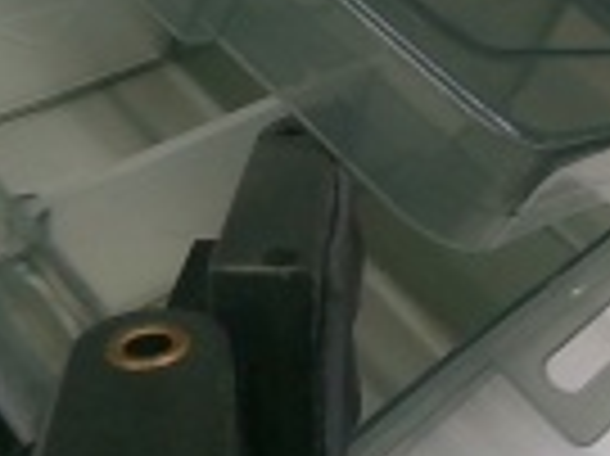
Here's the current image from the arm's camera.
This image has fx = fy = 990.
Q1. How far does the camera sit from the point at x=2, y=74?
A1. Depth: 181 mm.

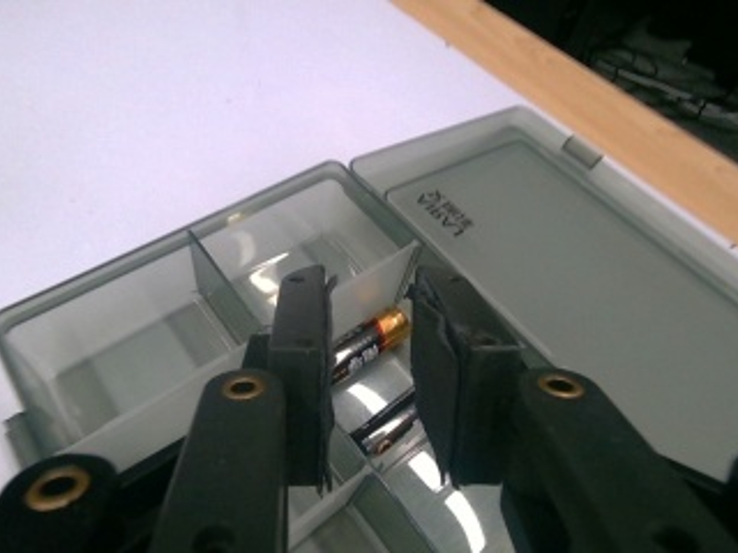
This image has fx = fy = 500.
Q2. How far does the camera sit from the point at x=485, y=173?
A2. Depth: 251 mm.

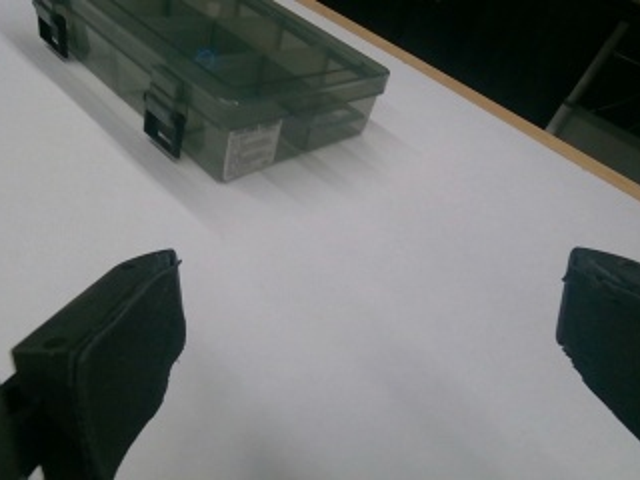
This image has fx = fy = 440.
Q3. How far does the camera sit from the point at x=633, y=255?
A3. Depth: 290 mm.

